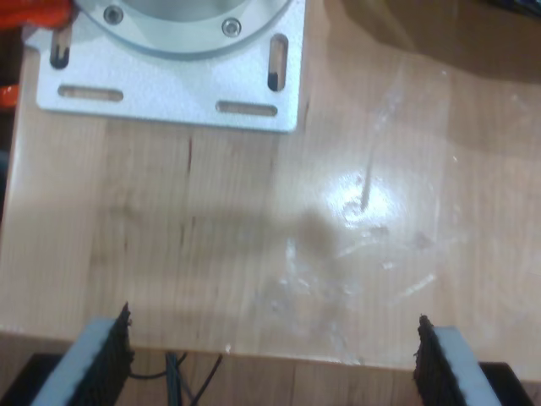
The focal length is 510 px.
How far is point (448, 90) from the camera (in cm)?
27.7
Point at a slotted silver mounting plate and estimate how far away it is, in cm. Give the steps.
Location: (164, 89)
Opposite edges: (40, 65), (300, 65)
Size in pixels = 300 - 40 = 260 px
Real size ≈ 12.8 cm
Distance from the camera = focal length · real size / size in pixels = 510 · 12.8 / 260 = 25.1 cm
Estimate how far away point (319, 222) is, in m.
0.27
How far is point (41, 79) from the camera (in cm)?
25.3
